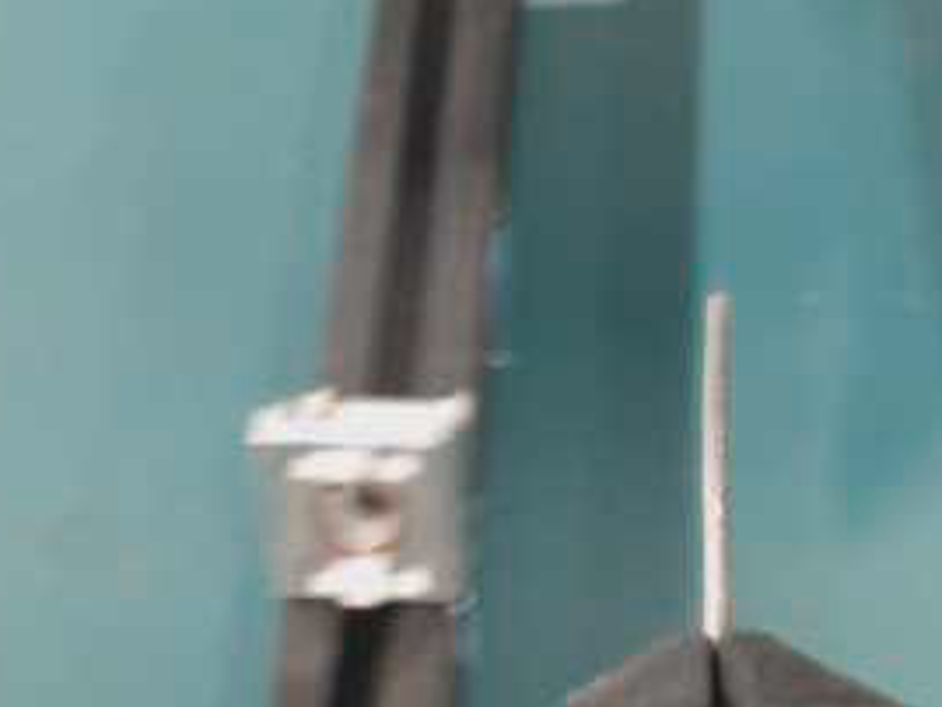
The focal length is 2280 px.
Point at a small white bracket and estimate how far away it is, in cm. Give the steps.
Position in the image: (365, 474)
Edge pixels: (272, 495), (461, 504)
Span in the image = sqrt((461 - 272)^2 + (504 - 495)^2) = 189 px
True span: about 2.0 cm
Distance from the camera = focal length * true span / span in the image = 2280 * 2.0 / 189 = 24.1 cm
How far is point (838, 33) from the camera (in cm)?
37.0
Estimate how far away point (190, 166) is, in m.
0.34
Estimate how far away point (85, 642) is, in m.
0.29
